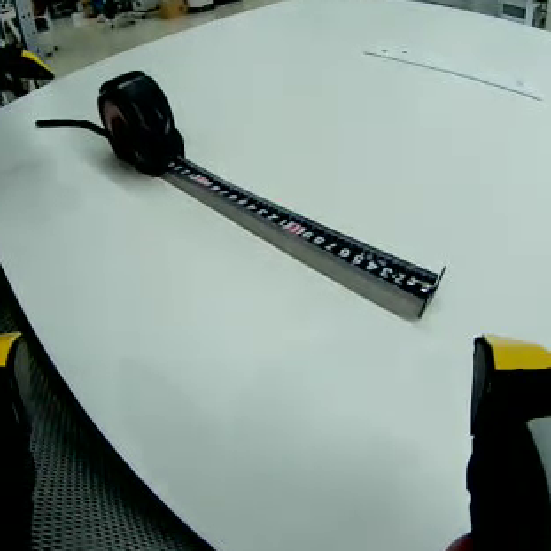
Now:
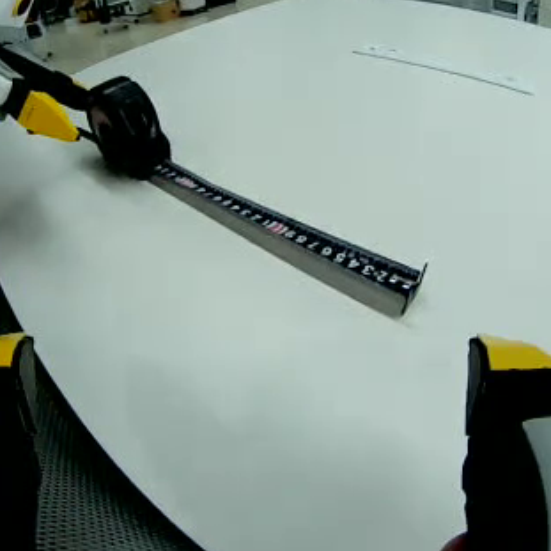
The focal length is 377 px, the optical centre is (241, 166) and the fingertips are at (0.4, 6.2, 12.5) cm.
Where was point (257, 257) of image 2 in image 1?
[273, 258]
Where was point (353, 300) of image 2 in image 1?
[369, 302]
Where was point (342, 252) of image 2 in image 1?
[360, 254]
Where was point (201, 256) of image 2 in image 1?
[216, 255]
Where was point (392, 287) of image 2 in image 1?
[410, 290]
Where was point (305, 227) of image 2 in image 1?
[323, 228]
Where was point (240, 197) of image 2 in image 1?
[256, 196]
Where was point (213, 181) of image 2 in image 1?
[228, 179]
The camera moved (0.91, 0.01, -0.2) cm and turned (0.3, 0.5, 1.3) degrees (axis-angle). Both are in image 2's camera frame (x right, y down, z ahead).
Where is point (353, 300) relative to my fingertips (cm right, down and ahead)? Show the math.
In image 1: (369, 302)
Lens distortion: too large to triangulate
Depth ~ 20.8 cm
Right of the camera ~ 6.7 cm
Down from the camera ~ 8.0 cm
Offset = (right, down, depth) - fingertips = (6.7, 8.0, 20.8) - (0.4, 6.2, 12.5) = (6.3, 1.8, 8.3) cm
If I closed now, would that point be between the fingertips? no
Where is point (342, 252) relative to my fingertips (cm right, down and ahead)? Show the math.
In image 1: (360, 254)
Lens distortion: too large to triangulate
Depth ~ 22.3 cm
Right of the camera ~ 6.3 cm
Down from the camera ~ 5.3 cm
Offset = (right, down, depth) - fingertips = (6.3, 5.3, 22.3) - (0.4, 6.2, 12.5) = (5.9, -0.9, 9.8) cm
If I closed now, would that point be between the fingertips? no
